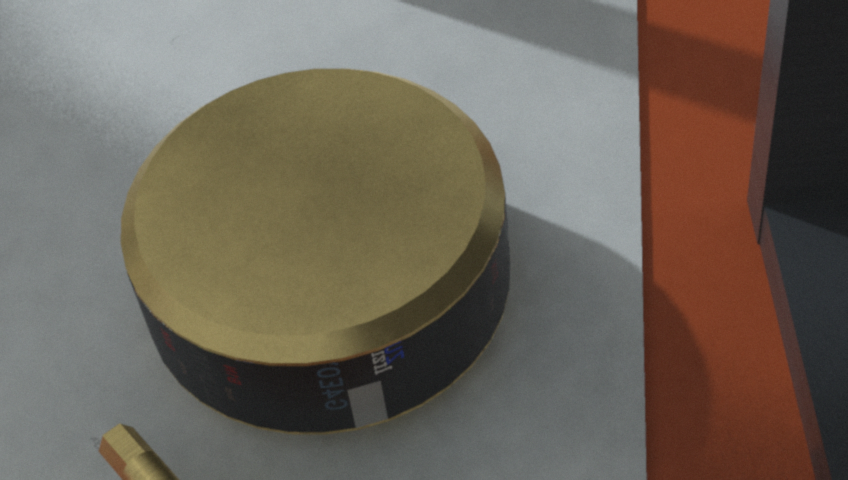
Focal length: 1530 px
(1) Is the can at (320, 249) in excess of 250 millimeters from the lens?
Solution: yes
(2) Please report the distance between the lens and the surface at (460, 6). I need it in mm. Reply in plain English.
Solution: Around 418 millimeters.
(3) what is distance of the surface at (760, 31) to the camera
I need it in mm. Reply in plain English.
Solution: The surface at (760, 31) sits about 405 millimeters away.
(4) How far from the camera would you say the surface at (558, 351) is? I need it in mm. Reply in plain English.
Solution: 343 millimeters or so.
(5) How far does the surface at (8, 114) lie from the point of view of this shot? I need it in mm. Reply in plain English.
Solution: Roughly 407 millimeters.
